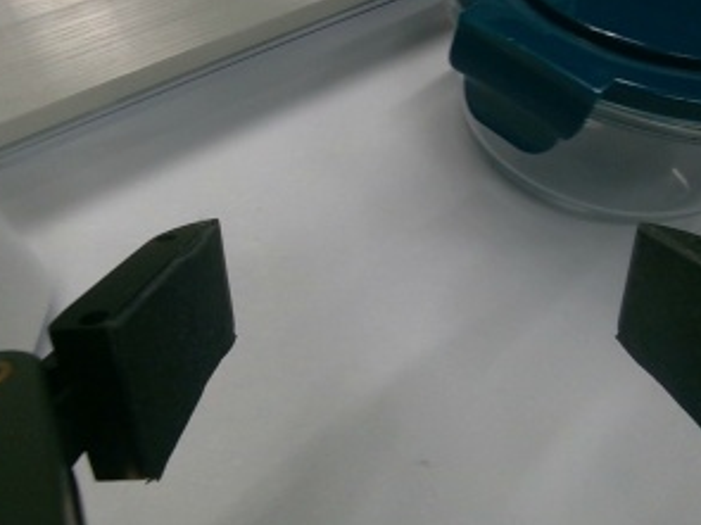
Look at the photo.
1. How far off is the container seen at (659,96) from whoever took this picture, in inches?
Somewhere near 5.0 in.
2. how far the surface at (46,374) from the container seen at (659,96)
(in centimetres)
roughly 14.6 cm
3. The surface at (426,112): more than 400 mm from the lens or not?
No
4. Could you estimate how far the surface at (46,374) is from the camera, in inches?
It's 2.8 in away.
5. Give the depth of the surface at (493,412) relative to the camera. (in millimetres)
The surface at (493,412) sits about 149 mm away.
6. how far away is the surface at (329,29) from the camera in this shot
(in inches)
Looks like 10.5 in.
